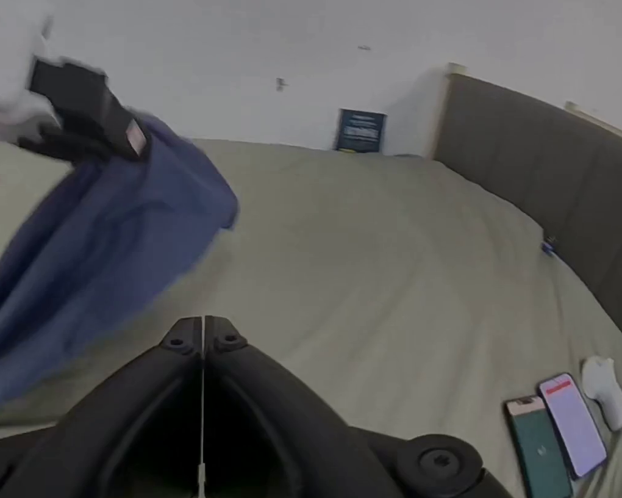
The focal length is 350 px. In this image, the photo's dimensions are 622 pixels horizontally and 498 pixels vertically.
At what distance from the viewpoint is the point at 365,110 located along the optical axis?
116.1 cm

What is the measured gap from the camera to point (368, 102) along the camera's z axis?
1.147 meters

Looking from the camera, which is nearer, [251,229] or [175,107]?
[251,229]

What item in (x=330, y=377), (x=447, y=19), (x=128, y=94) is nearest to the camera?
(x=330, y=377)

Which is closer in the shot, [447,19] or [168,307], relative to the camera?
[168,307]

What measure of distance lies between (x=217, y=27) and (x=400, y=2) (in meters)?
0.636

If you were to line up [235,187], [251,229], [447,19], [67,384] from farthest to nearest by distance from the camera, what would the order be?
[447,19] > [235,187] > [251,229] > [67,384]

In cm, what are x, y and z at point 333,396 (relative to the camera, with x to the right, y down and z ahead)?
(3.3, 16.4, 37.8)

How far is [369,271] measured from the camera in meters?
0.579

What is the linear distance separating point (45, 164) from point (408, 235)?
33.32 inches

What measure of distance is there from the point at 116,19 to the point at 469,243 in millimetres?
1153

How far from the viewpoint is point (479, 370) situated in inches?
17.26

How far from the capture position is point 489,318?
52.1cm

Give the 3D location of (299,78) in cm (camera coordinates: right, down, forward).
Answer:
(-1.5, -54.8, 104.4)

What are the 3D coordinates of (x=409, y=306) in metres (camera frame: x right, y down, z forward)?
(0.151, 0.089, 0.524)

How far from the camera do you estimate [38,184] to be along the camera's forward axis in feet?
1.843

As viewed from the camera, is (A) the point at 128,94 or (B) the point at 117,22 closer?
(B) the point at 117,22

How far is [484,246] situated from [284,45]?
82.0 centimetres

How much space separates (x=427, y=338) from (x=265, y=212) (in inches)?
14.85

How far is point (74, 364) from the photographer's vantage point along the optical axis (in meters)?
0.309

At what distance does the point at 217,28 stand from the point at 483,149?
883 mm

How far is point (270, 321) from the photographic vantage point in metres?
0.449

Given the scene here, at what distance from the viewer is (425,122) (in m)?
1.229
